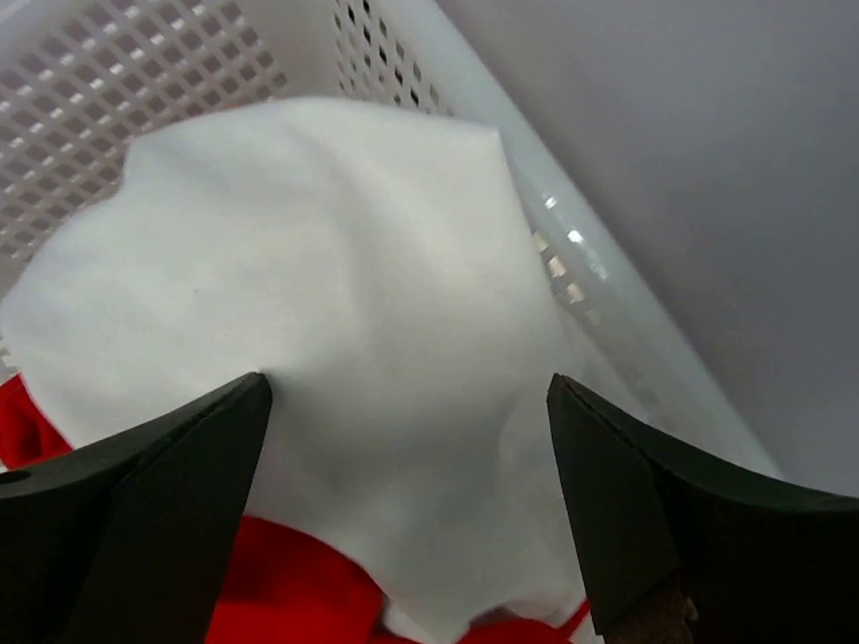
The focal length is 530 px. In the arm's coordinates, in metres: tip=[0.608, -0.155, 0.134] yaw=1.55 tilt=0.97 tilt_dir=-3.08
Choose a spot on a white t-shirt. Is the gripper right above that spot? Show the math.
White t-shirt: pixel (350, 297)
Where the gripper would land: (409, 388)
Offset right in the picture ≈ -0.017 m
Offset up in the picture ≈ 0.026 m
Picture right, in the arm's axes = (cos(yaw), sin(yaw)) = (cos(1.55), sin(1.55)) = (0.021, 1.000)
Picture up, in the arm's axes = (-sin(yaw), cos(yaw)) = (-1.000, 0.021)
Move = offset right * picture right + offset up * picture up = -0.017 * (0.021, 1.000) + 0.026 * (-1.000, 0.021) = (-0.026, -0.016) m
Goal = tip + move = (0.608, -0.155) + (-0.026, -0.016) = (0.582, -0.171) m
Length of the move = sqrt((-0.026)^2 + (-0.016)^2) = 0.031 m
Lined up (within 0.02 m)? 0.031 >= 0.02, so no
